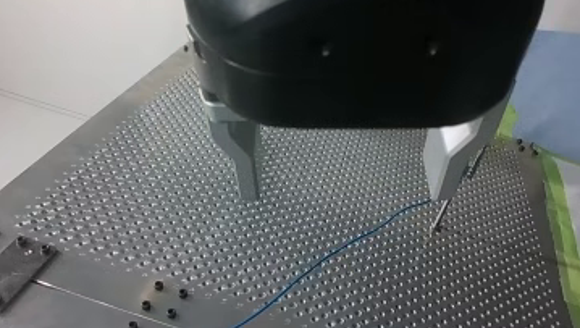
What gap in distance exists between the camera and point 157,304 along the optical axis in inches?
22.12

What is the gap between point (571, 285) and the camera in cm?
72.3

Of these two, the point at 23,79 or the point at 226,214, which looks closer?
the point at 226,214

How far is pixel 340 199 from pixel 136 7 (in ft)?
3.998

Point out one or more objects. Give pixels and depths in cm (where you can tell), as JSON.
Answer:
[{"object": "small post", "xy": [438, 220], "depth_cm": 76.6}, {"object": "cable", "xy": [323, 257]}]

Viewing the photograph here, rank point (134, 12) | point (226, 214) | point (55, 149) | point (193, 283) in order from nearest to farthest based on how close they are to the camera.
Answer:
point (193, 283)
point (226, 214)
point (55, 149)
point (134, 12)

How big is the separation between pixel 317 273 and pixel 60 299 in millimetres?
303

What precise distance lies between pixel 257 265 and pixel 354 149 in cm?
36.0

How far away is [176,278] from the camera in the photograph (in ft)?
1.960

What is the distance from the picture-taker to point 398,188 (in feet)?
2.754

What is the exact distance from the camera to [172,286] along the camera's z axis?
58.5 cm

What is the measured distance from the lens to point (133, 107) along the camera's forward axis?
0.886 meters

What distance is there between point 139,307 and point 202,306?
69mm

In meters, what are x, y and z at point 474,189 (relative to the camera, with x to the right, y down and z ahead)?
(0.335, 0.047, 0.882)

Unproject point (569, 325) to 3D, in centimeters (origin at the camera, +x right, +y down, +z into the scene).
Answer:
(38.1, 22.0, 65.5)

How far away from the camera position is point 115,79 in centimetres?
186.7

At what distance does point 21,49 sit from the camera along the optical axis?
1.895 metres

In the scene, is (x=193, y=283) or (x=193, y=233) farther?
(x=193, y=233)
